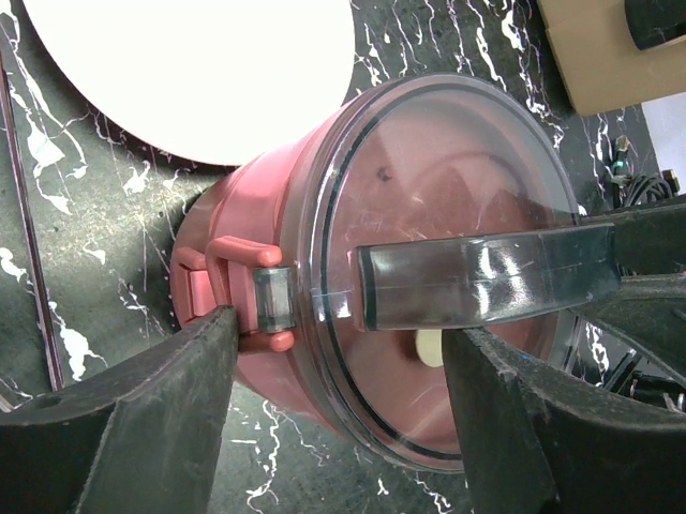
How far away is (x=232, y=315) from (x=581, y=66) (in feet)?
1.65

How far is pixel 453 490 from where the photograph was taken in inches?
15.90

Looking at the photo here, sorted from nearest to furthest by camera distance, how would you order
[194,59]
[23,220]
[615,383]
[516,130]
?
1. [516,130]
2. [23,220]
3. [194,59]
4. [615,383]

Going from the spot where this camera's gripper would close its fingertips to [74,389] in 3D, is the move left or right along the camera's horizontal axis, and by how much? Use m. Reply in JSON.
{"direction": "left", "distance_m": 0.048}

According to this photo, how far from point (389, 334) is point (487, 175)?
0.08 m

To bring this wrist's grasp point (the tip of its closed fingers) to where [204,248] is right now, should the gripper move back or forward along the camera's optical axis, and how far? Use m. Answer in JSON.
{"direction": "forward", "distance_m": 0.038}

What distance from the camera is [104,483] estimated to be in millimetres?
66

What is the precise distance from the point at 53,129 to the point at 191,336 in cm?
20.3

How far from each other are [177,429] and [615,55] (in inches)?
20.82

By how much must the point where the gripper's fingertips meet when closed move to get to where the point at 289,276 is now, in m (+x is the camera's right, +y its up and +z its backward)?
(-0.013, 0.014, 0.020)

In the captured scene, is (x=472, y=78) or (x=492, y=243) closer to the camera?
(x=492, y=243)

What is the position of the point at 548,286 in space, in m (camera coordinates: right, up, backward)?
(0.061, -0.009, -0.136)

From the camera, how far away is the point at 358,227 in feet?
0.45

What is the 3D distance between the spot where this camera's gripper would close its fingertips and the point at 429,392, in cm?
4.4

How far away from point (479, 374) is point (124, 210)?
0.23 metres

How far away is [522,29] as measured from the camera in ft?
1.60

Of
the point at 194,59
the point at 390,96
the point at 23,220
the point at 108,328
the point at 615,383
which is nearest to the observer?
the point at 390,96

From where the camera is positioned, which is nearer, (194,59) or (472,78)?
(472,78)

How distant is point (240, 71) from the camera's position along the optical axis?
30.2 cm

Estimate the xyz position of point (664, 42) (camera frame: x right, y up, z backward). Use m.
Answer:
(0.283, 0.190, -0.403)

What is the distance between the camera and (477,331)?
120mm

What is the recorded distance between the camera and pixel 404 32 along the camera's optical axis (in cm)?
39.5

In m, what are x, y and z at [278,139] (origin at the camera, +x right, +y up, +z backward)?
(-0.043, 0.078, -0.311)

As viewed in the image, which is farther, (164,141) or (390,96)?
(164,141)

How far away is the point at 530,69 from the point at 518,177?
1.212ft

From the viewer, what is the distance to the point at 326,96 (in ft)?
1.07

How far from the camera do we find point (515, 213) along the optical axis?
186 mm
